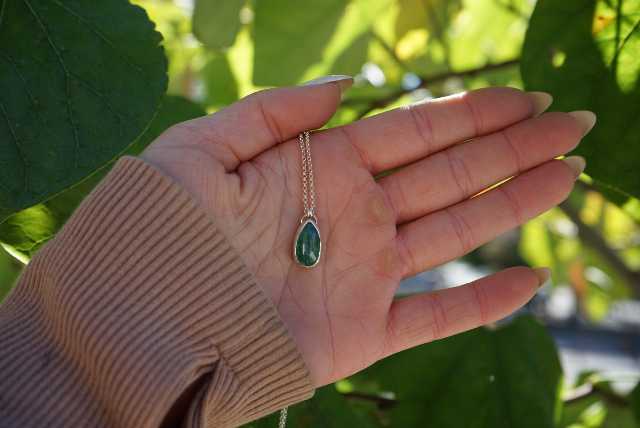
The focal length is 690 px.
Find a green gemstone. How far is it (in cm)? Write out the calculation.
Location: (308, 245)
Opposite edges: (306, 266), (309, 220)
Apparent size = √((309 - 306)² + (266 - 220)²) = 46 px
Actual size ≈ 1.7 cm
Depth = focal length · actual size / apparent size = 690 · 1.7 / 46 = 25.5 cm
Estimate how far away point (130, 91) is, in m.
0.252
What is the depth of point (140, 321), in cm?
22.3
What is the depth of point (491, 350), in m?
0.340
